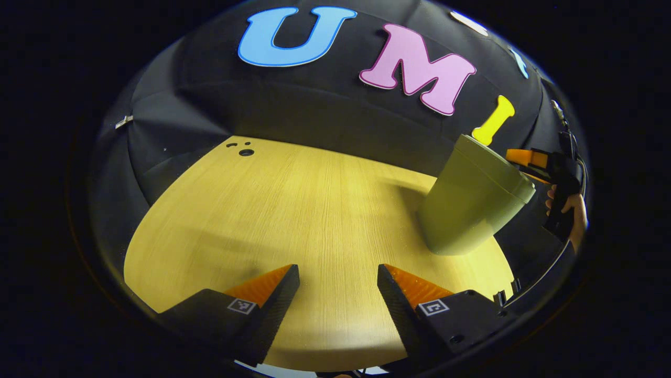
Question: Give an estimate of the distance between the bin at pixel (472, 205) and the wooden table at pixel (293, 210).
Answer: 37.8 centimeters

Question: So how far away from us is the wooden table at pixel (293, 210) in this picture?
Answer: 37.0 centimeters

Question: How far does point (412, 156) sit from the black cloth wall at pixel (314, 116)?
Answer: 40.7 centimeters

